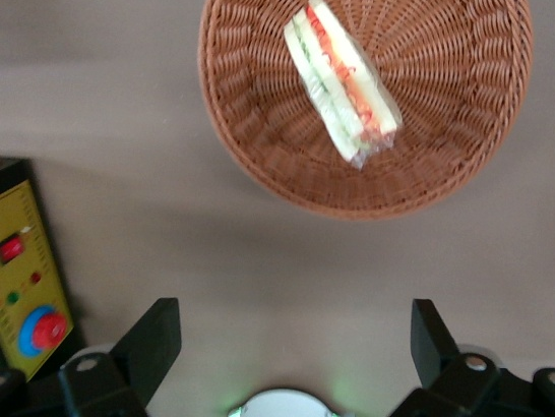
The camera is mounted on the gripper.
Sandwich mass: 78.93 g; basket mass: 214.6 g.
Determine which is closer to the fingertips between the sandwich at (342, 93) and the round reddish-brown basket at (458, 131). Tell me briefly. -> the sandwich
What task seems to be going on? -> Picking or placing a wrapped item
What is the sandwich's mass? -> The sandwich's mass is 78.93 g.
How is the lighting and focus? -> Soft indoor light, slightly blurry
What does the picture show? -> A gripper faces a plain surface with a wrapped sandwich in a round woven basket and a yellow control box with a red button at the left.
